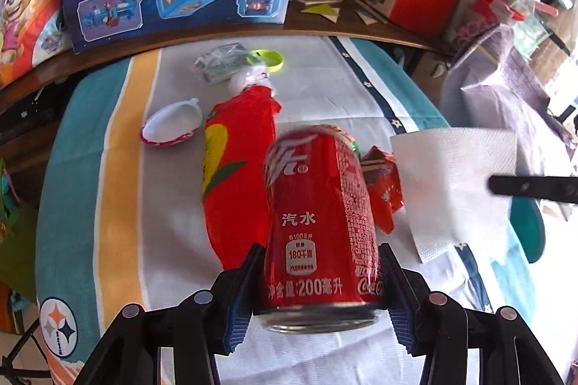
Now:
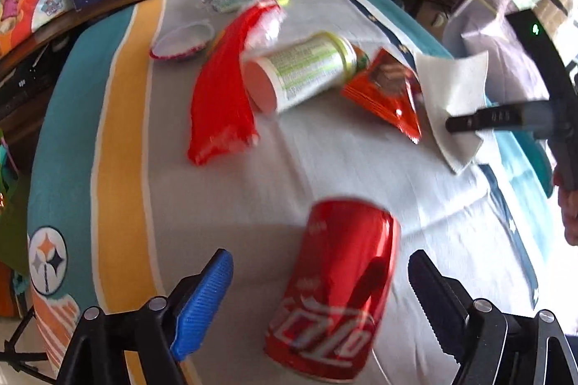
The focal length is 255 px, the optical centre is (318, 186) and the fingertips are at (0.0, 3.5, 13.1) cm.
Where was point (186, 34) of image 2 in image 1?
[175, 115]
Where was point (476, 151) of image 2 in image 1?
[455, 229]
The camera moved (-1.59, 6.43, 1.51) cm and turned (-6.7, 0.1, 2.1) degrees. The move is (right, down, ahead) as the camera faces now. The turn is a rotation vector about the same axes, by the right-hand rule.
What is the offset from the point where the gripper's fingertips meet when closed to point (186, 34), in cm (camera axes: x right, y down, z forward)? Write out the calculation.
Match in image 1: (175, 115)
Lens distortion: too large to triangulate
Depth by eye ~ 21.4 cm
Right of the camera ~ -14.5 cm
Down from the camera ~ -16.7 cm
Offset = (right, down, depth) - fingertips = (-14.5, -16.7, 21.4) - (0.0, 3.5, 13.1) = (-14.5, -20.2, 8.3) cm
Between the fingers? no
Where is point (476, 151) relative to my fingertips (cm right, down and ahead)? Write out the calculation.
Match in image 1: (455, 229)
Lens distortion: too large to triangulate
Depth by eye ~ 22.3 cm
Right of the camera ~ 16.2 cm
Down from the camera ~ -3.6 cm
Offset = (right, down, depth) - fingertips = (16.2, -3.6, 22.3) - (0.0, 3.5, 13.1) = (16.2, -7.1, 9.2) cm
Between the fingers? no
